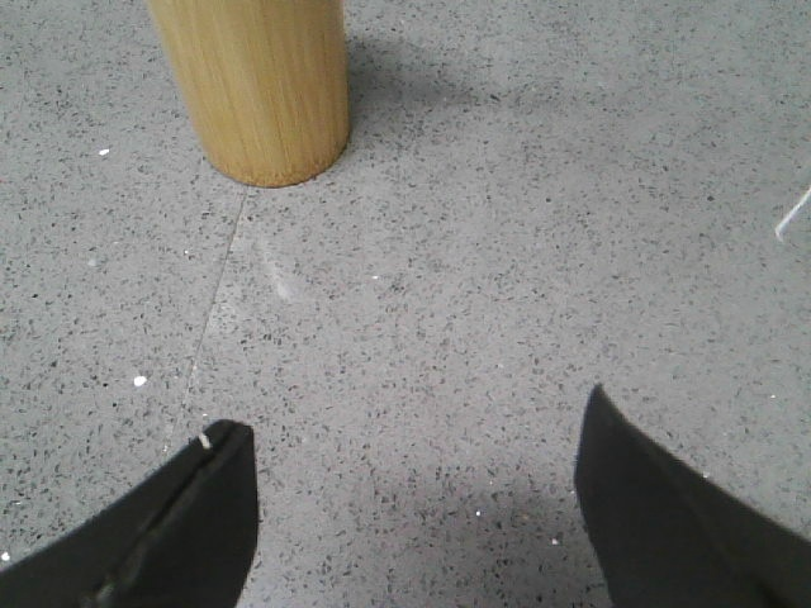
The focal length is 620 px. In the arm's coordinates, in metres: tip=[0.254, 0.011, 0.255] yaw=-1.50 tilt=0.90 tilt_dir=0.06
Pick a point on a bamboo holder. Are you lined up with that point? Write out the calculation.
Bamboo holder: at (257, 63)
Going straight down, the gripper lands at: (418, 565)
Offset right in the picture ~ -0.060 m
Offset up in the picture ~ 0.177 m
Picture right, in the arm's axes = (cos(yaw), sin(yaw)) = (cos(-1.50), sin(-1.50)) = (0.071, -0.997)
Picture up, in the arm's axes = (-sin(yaw), cos(yaw)) = (0.997, 0.071)
Move = offset right * picture right + offset up * picture up = -0.060 * (0.071, -0.997) + 0.177 * (0.997, 0.071) = (0.172, 0.072) m
Target = tip + move = (0.254, 0.011) + (0.172, 0.072) = (0.426, 0.083) m
Distance to move = sqrt(0.172**2 + 0.072**2) = 0.186 m
Lined up (within 0.02 m)? 0.186 >= 0.02, so no
